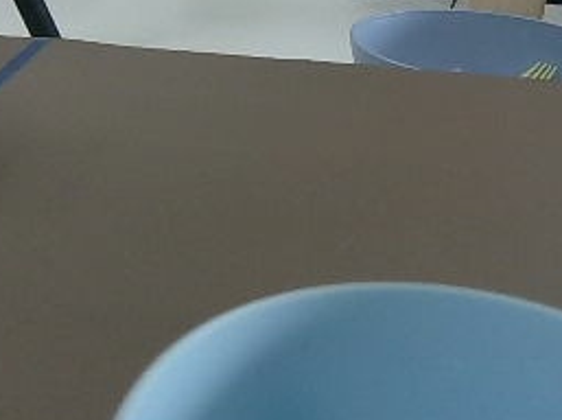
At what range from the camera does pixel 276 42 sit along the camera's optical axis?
3.421ft

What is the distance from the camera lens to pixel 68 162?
1.542ft

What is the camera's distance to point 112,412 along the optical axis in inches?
12.08

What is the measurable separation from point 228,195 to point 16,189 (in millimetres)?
91

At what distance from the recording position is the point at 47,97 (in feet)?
1.796

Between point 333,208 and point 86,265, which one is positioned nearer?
point 86,265

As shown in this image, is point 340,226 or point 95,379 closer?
point 95,379

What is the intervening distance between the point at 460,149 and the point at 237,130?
0.114 meters

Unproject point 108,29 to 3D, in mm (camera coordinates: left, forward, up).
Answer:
(180, 1057, 188)

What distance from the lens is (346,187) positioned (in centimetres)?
46.5

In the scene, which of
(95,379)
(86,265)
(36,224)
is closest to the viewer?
(95,379)

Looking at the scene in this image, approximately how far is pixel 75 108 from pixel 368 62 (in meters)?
0.229

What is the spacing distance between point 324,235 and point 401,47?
393 mm

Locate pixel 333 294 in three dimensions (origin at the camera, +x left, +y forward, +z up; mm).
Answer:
(-9, 182, -15)

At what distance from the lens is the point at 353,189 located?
462 millimetres

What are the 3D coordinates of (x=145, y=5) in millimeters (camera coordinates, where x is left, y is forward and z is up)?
(155, 1153, 233)

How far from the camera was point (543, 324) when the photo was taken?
17.8cm

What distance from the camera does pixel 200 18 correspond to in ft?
3.661

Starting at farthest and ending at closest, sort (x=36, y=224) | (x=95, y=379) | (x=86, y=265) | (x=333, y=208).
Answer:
(x=333, y=208) → (x=36, y=224) → (x=86, y=265) → (x=95, y=379)

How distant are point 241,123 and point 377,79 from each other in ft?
0.383

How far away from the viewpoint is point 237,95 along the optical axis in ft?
1.868

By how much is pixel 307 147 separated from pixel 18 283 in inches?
7.08
